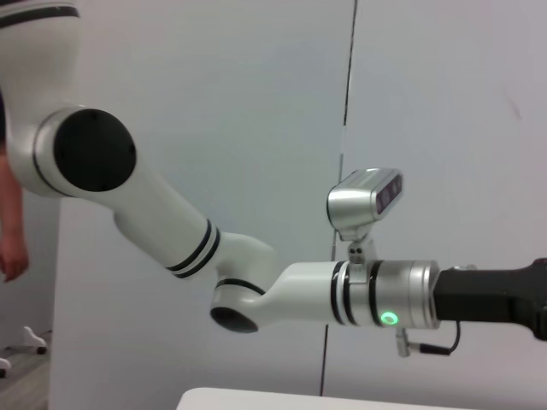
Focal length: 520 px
How far into the scene is the surface at (268, 82), counting from the camera?
Answer:
About 28.6in.
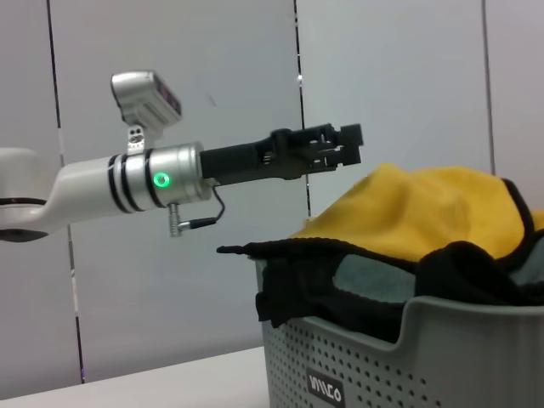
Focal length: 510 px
How far into the scene is the surface at (171, 175), counting from the camera?
Answer:
About 18.3in.
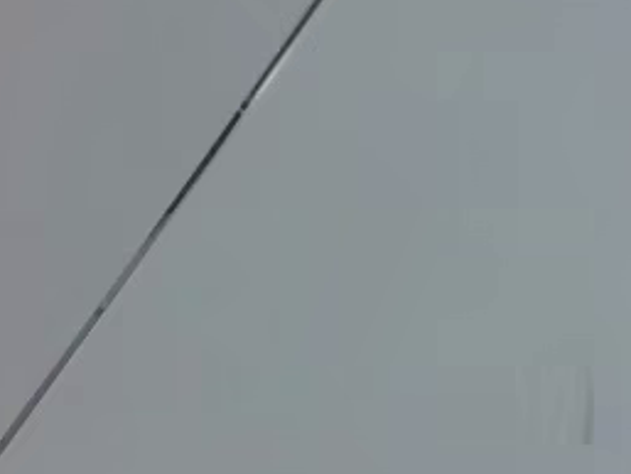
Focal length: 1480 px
How far into the scene is the surface at (256, 104), counting from the camera?
Answer:
About 27.7in.
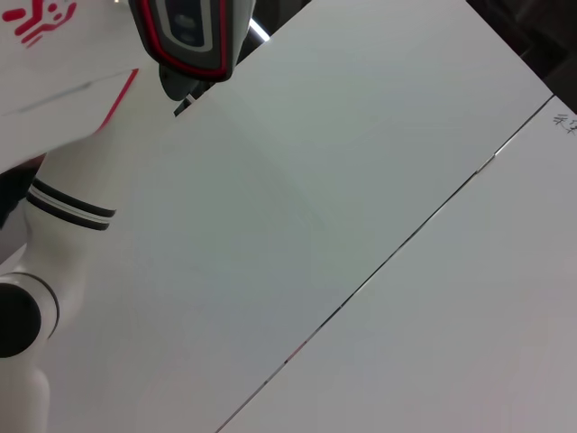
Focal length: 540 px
How far into the scene is the surface at (446, 188), counting from the camera?
Answer:
About 34.5in.
